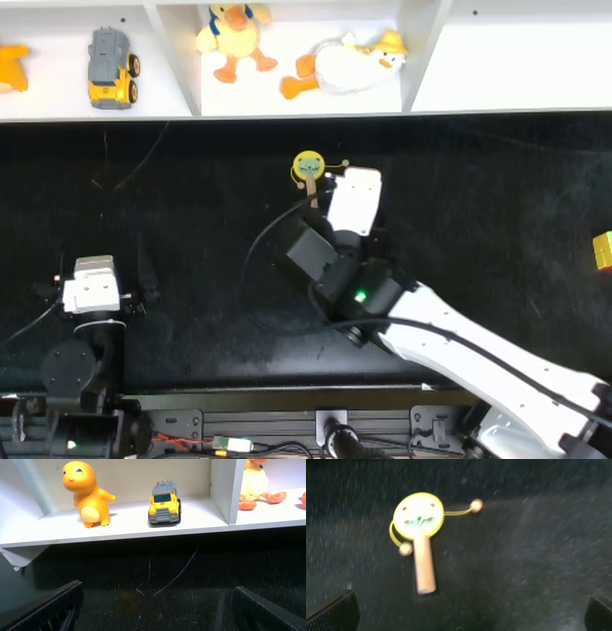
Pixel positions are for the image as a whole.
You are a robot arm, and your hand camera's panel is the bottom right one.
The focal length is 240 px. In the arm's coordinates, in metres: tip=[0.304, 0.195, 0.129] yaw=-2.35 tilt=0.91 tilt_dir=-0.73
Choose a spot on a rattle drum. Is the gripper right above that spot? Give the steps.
Rattle drum: pixel (419, 528)
Spot straight below the gripper: (481, 612)
Gap right in the picture ≈ -0.062 m
Gap up in the picture ≈ 0.077 m
Picture right, in the arm's axes = (cos(yaw), sin(yaw)) = (cos(-2.35), sin(-2.35)) = (-0.703, -0.711)
Picture up, in the arm's axes = (-sin(yaw), cos(yaw)) = (0.711, -0.703)
Move = gap right · picture right + gap up · picture up = -0.062 · (-0.703, -0.711) + 0.077 · (0.711, -0.703) = (0.098, -0.010) m
Goal = tip + move = (0.304, 0.195) + (0.098, -0.010) = (0.402, 0.185) m
Distance to move = √(0.098² + (-0.010)²) = 0.099 m
Lined up (within 0.02 m)? 0.099 ≥ 0.02, so no
